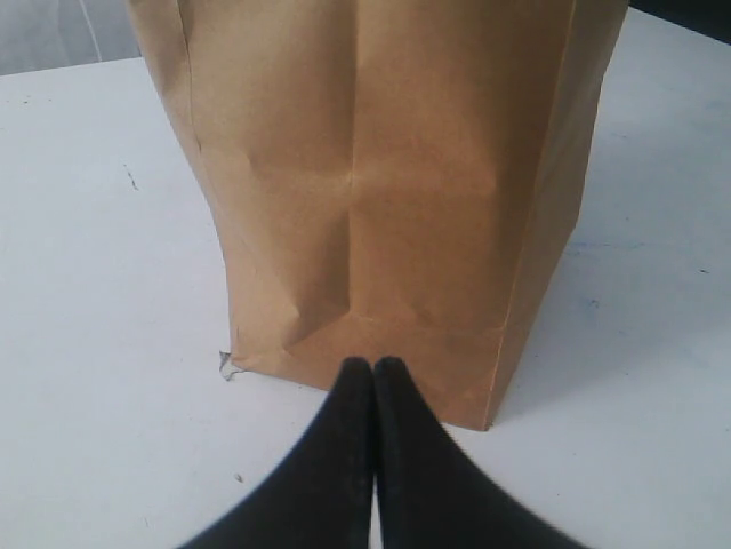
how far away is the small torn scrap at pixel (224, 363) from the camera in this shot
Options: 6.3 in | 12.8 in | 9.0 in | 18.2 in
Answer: 12.8 in
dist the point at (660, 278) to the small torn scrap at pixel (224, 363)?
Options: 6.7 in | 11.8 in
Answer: 11.8 in
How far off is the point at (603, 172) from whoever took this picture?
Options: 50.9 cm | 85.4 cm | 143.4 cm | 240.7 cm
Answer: 50.9 cm
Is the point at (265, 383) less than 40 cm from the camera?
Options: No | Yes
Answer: Yes
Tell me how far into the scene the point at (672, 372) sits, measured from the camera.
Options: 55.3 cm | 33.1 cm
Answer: 33.1 cm
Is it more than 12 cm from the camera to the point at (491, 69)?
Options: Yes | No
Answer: Yes
